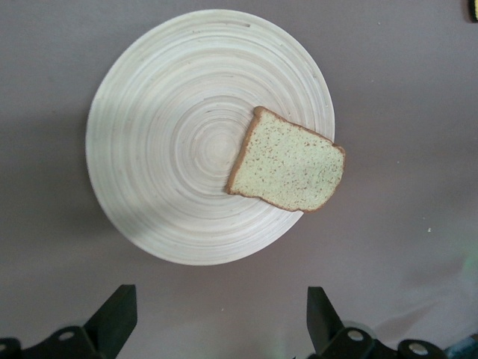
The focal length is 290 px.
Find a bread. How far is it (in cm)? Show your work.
Pixel: (287, 166)
Edges: (241, 148), (337, 184)
Size in pixels = sqrt((337 - 241)^2 + (184 - 148)^2) = 103 px
True size ≈ 13.9 cm
Distance from the camera = focal length * true size / size in pixels = 290 * 13.9 / 103 = 39.1 cm
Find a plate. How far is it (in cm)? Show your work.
Pixel: (175, 101)
Edges: (156, 256), (256, 15)
Size in pixels = sqrt((256 - 156)^2 + (256 - 15)^2) = 261 px
True size ≈ 28.8 cm
Distance from the camera = focal length * true size / size in pixels = 290 * 28.8 / 261 = 32.0 cm
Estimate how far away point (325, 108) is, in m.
0.366
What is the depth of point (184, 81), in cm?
30.9
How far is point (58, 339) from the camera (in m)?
0.101
